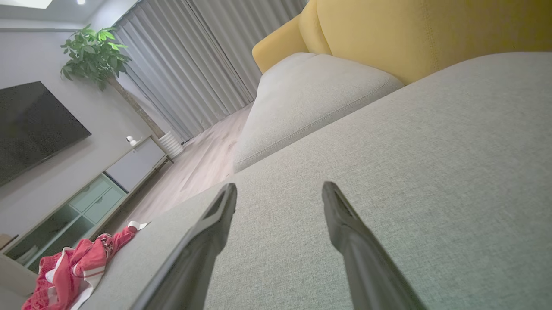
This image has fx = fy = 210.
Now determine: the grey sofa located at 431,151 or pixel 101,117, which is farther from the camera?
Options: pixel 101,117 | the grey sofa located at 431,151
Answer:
pixel 101,117
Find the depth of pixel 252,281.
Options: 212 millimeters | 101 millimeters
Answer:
212 millimeters
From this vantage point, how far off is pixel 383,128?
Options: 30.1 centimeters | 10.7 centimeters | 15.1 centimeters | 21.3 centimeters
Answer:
30.1 centimeters
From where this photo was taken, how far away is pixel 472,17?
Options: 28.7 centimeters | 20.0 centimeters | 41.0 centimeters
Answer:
41.0 centimeters
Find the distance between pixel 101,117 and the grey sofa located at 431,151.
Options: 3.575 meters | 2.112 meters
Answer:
3.575 meters
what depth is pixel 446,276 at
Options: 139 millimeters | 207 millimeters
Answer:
139 millimeters
